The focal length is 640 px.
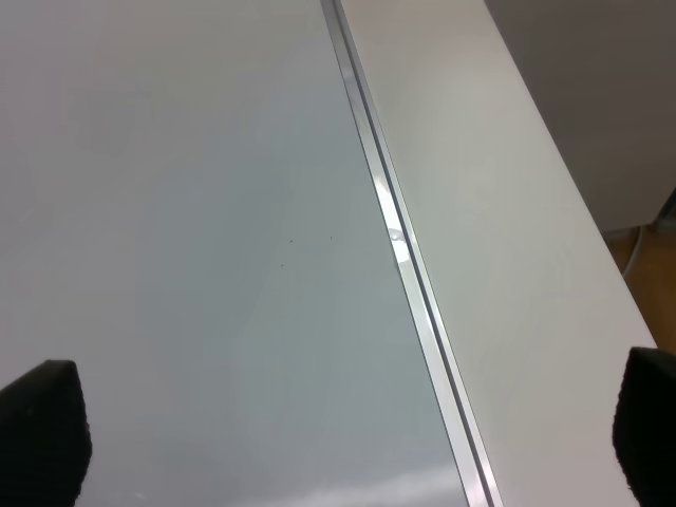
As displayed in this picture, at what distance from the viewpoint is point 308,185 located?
0.46 meters

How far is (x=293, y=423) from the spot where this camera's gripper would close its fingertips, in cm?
24.5

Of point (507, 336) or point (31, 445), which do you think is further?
point (507, 336)

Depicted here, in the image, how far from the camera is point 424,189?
46.3 centimetres

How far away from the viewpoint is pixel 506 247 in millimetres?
435

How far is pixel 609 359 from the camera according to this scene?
38.8cm

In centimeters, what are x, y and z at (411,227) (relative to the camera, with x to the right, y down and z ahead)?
(4.9, -1.8, 44.2)

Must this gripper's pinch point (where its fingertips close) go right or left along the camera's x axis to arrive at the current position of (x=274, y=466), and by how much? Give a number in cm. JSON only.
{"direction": "left", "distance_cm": 3.7}

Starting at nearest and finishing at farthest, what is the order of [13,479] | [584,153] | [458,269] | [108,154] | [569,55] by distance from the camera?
1. [13,479]
2. [458,269]
3. [108,154]
4. [569,55]
5. [584,153]

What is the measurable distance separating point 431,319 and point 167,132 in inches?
9.73

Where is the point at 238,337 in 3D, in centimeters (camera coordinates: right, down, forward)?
(-6.1, 5.0, 38.6)

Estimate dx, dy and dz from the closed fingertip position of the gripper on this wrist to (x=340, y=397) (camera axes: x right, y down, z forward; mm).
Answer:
(-2, 51, 245)

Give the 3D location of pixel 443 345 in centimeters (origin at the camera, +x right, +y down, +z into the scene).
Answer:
(6.2, 5.5, 38.9)

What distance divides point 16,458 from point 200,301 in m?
0.31

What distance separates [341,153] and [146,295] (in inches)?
7.04

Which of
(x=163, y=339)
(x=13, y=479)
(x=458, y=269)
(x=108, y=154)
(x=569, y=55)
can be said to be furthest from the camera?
(x=569, y=55)

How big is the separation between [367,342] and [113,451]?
0.15m

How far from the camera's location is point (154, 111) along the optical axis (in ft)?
1.65

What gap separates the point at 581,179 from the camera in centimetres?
110.9

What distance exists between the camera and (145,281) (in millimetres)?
407

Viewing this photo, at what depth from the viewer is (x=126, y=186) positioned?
0.46 m

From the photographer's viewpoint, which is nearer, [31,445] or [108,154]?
[31,445]

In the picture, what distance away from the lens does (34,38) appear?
552 mm

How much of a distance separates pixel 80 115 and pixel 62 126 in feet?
0.05

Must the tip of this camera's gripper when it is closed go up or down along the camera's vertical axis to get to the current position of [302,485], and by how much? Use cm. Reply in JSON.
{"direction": "down", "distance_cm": 9.0}

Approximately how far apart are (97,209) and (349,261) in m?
0.17

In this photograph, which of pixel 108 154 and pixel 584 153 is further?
pixel 584 153
